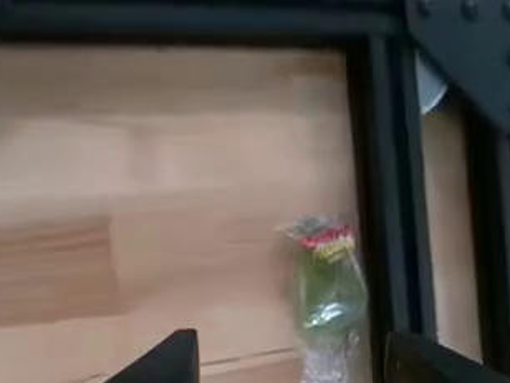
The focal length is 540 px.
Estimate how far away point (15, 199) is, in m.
0.189
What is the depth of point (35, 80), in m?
0.190
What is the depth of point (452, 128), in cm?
23.4
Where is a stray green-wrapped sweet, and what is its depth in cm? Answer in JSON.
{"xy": [327, 305], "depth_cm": 22.1}
